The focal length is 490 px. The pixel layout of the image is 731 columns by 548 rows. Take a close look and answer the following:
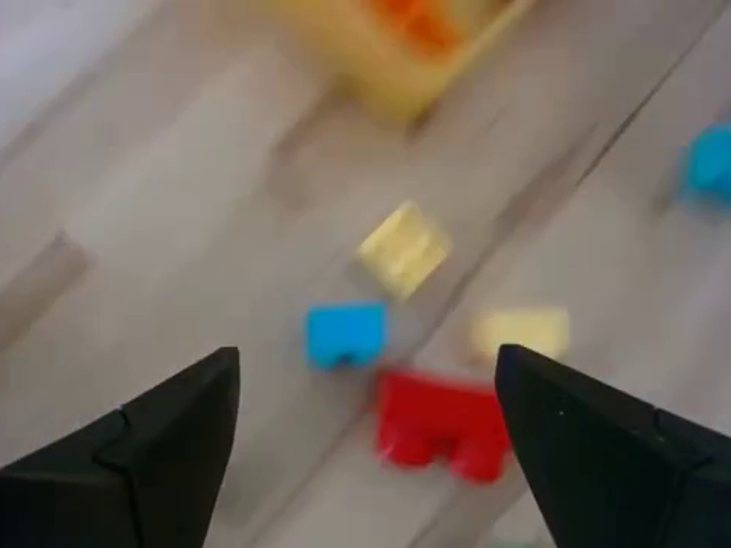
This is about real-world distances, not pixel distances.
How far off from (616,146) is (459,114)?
0.087 metres

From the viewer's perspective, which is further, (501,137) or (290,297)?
(501,137)

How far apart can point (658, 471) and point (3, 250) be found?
0.263m

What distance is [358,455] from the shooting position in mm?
230

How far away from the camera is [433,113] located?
0.860 ft

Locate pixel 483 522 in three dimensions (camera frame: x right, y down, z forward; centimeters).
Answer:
(5.5, 11.7, 23.3)

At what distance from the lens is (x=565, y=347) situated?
252mm

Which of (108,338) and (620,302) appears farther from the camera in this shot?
(620,302)

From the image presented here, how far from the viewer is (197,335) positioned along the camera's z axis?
22.7 centimetres

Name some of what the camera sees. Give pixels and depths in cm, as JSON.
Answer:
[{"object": "small blue plastic block", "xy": [346, 331], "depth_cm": 20.6}, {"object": "red plastic block", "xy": [446, 422], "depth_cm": 20.5}]

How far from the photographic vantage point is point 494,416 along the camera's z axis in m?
0.209

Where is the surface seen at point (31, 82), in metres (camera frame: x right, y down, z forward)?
(-0.168, -0.096, 0.234)

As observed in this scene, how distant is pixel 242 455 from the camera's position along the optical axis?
0.222m

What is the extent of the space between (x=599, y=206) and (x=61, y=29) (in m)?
0.293

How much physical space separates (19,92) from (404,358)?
233mm

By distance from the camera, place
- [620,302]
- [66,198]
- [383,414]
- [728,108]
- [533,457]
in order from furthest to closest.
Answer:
[728,108], [620,302], [66,198], [383,414], [533,457]

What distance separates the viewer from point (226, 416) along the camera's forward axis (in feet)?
0.299

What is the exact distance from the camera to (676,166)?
27.7 cm
